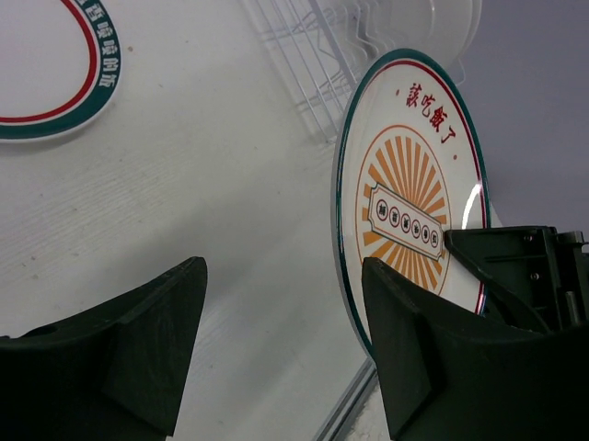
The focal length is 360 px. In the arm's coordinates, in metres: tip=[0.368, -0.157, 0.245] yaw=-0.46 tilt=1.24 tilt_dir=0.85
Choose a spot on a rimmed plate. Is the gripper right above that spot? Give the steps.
Rimmed plate: pixel (409, 179)
Going straight down, the gripper lands at: (134, 297)
Error right in the image ≈ 0.104 m
Error up in the image ≈ 0.066 m
Image right, in the arm's axes = (cos(yaw), sin(yaw)) = (cos(-0.46), sin(-0.46)) = (0.896, -0.444)
Image up, in the arm's axes = (-sin(yaw), cos(yaw)) = (0.444, 0.896)
Move = error right * image right + error up * image up = 0.104 * (0.896, -0.444) + 0.066 * (0.444, 0.896) = (0.122, 0.013) m
New position = tip + move = (0.368, -0.157) + (0.122, 0.013) = (0.490, -0.144) m
Distance to move = sqrt(0.122^2 + 0.013^2) = 0.123 m
Lined up (within 0.02 m)? 0.123 >= 0.02, so no
